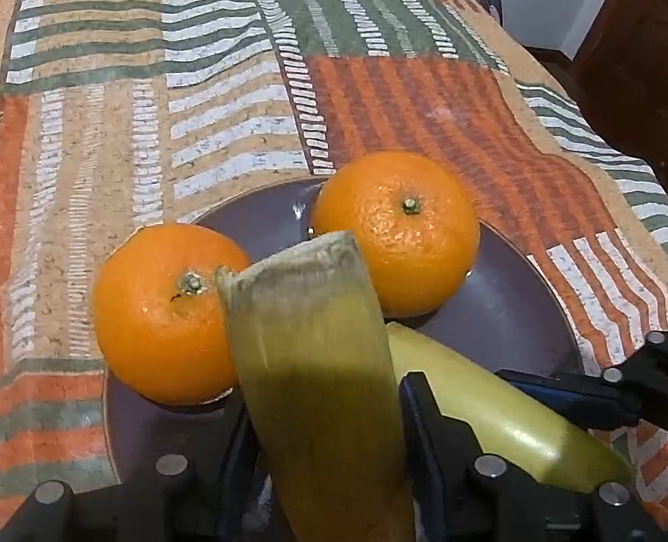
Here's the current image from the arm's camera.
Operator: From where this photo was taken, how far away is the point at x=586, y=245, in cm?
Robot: Around 22.0 cm.
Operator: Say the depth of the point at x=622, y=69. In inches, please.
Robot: That's 56.4 in.
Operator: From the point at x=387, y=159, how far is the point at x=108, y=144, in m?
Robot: Best guess: 0.166 m.
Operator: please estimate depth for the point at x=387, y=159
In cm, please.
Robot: That's 15.4 cm.
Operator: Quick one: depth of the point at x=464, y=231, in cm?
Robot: Roughly 15.3 cm from the viewpoint.
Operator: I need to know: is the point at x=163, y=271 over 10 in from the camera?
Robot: No
